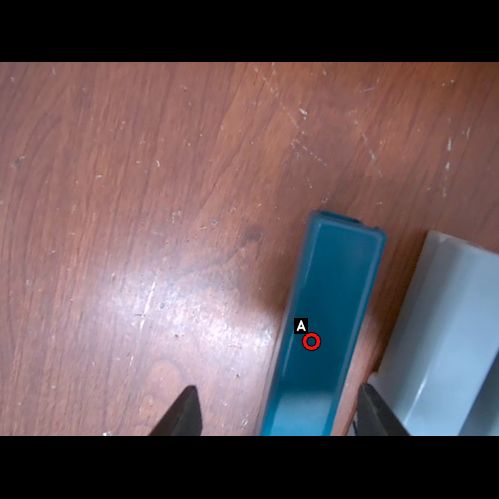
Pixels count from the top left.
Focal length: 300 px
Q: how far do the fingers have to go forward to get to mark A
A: 2 centimetres.
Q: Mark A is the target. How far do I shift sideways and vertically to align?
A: Right: 1 centimetre, up: 1 centimetre.
